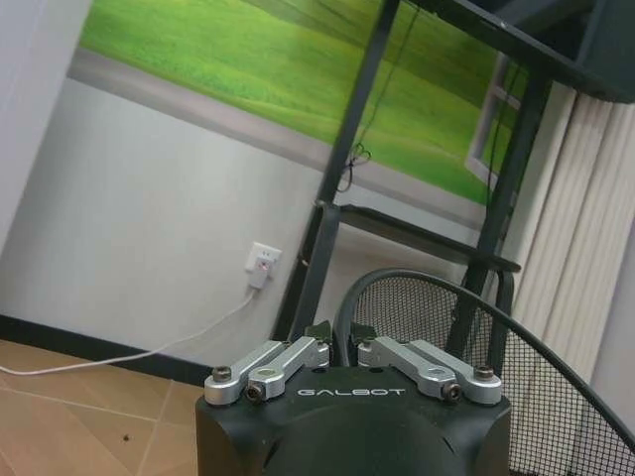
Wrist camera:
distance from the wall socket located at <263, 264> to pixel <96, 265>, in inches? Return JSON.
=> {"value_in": 17.2}
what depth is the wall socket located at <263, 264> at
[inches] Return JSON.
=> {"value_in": 43.2}
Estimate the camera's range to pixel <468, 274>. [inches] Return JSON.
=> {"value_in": 45.8}
